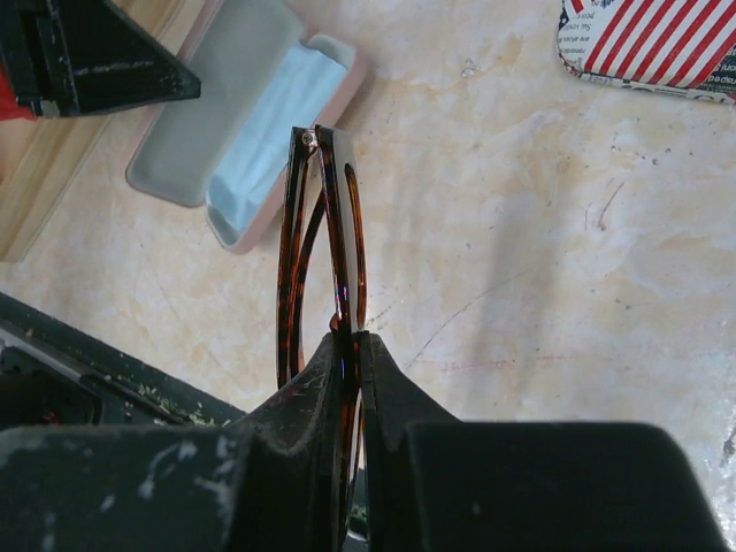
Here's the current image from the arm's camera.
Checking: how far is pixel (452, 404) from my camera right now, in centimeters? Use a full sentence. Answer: The distance between the lens and pixel (452, 404) is 27.0 centimeters.
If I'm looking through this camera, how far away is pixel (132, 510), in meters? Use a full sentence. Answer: From the viewpoint of this photo, pixel (132, 510) is 0.030 meters away.
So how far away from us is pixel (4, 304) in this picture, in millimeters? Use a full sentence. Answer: The estimated depth of pixel (4, 304) from the camera is 556 millimeters.
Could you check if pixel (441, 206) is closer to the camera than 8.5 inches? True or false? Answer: false
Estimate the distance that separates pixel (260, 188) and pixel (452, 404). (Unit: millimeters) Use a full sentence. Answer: Taking depth into account, pixel (260, 188) and pixel (452, 404) are 201 millimeters apart.
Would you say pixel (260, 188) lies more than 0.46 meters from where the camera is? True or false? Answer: false
